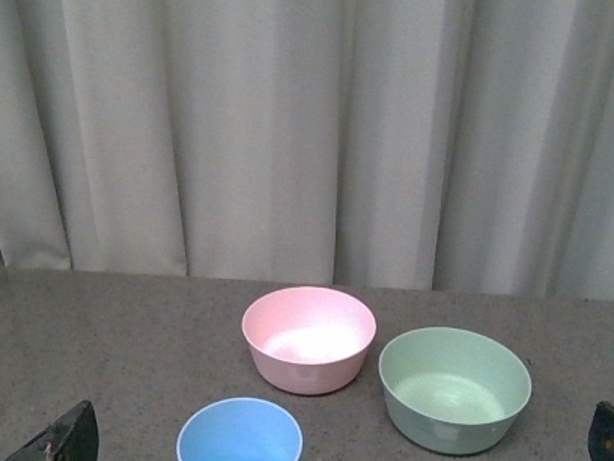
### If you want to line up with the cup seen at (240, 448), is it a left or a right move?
Easy: left.

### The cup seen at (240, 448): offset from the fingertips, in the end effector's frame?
Move the gripper 3.8 centimeters to the left, 23.3 centimeters down and 22.3 centimeters forward.

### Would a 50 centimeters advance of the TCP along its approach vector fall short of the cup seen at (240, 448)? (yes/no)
No.

